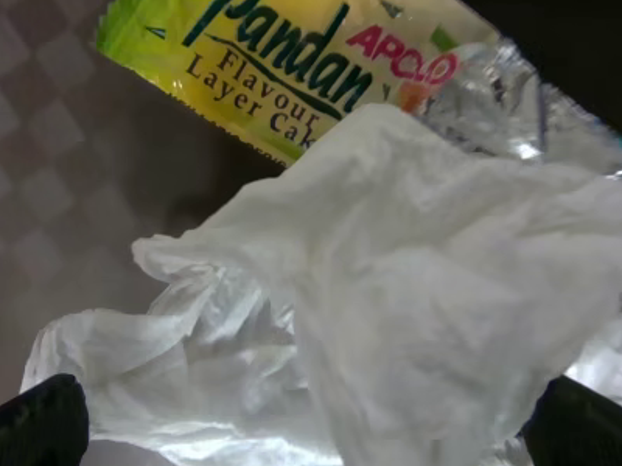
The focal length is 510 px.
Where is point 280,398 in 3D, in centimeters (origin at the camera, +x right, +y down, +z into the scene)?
(-0.6, 3.1, 9.5)

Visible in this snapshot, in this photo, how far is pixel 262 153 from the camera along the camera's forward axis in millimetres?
133

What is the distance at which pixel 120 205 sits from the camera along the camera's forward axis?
0.138 meters

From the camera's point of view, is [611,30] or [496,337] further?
[611,30]

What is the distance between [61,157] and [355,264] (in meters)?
0.093

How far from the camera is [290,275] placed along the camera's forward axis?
90 millimetres

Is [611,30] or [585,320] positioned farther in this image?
[611,30]

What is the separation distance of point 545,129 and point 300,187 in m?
0.060

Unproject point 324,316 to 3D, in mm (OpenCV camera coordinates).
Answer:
(2, 14, 88)

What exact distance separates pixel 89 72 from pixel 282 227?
7.8cm

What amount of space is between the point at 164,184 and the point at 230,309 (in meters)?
0.056

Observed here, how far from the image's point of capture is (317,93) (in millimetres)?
119

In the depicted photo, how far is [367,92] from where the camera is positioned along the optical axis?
119mm

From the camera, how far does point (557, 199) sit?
0.095m

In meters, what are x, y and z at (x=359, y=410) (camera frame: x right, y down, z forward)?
(0.008, 0.030, 0.084)

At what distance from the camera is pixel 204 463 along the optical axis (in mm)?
97

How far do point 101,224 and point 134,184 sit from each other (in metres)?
0.015

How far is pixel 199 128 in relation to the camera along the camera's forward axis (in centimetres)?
13.2

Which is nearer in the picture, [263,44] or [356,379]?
[356,379]

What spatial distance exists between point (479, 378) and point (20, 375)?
136 millimetres

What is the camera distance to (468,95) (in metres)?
0.116
